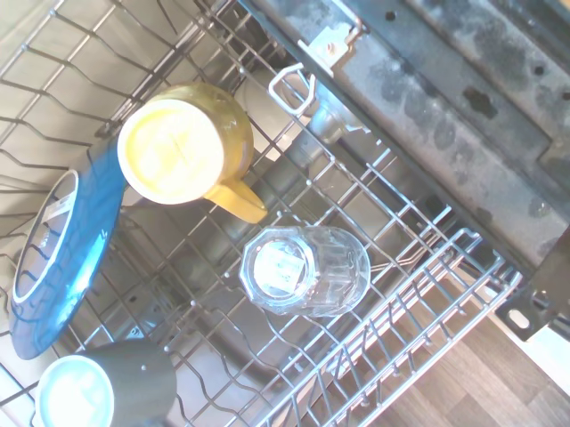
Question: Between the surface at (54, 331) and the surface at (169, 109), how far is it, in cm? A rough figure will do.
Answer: ~20 cm

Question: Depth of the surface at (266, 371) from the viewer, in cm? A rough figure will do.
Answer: ~55 cm

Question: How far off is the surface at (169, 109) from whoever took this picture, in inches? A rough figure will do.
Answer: ~16 in

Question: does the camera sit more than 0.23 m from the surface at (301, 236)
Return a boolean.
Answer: True

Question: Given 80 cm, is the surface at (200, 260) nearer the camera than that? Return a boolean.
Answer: True

